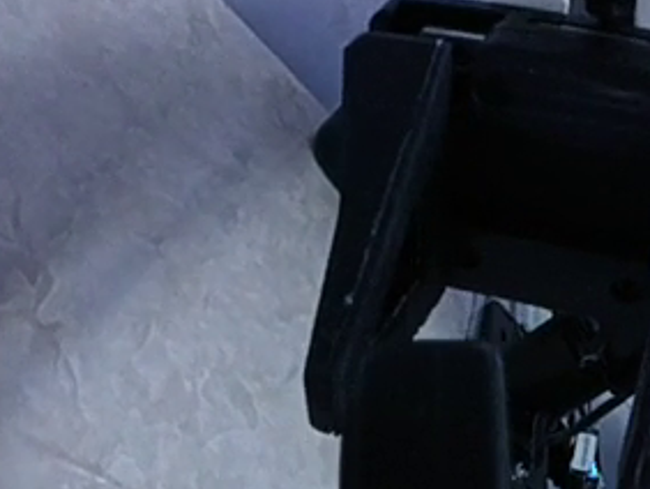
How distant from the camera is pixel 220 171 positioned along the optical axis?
45.3 cm

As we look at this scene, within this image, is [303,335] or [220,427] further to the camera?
[303,335]

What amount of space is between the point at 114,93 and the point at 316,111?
0.740 feet

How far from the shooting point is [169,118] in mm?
449

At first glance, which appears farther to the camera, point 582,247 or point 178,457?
point 178,457

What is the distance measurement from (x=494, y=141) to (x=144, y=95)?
31.3cm

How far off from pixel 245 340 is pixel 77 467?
0.424 feet

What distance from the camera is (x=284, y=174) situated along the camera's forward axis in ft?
1.685

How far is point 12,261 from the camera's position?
29.6cm

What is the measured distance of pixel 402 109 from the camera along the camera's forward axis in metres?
0.152

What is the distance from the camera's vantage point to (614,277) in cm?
17.0

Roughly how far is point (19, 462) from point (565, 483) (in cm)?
40.1

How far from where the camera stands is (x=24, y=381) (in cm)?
26.4

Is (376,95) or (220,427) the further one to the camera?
(220,427)

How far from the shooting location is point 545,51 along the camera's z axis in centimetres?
15.6

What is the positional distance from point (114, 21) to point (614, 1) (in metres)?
0.372

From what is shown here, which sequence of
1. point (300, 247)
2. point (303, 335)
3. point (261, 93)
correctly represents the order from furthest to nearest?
1. point (261, 93)
2. point (300, 247)
3. point (303, 335)

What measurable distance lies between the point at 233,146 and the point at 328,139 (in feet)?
0.332

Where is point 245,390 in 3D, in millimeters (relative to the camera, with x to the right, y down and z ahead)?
(-35, 63, 351)

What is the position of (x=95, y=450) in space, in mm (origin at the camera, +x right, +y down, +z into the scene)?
(-80, 69, 269)

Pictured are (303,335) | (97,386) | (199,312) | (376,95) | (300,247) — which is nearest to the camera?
(376,95)

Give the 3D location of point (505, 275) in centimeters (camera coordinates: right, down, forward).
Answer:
(4.1, 0.7, 18.0)

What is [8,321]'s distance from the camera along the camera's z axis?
275 millimetres
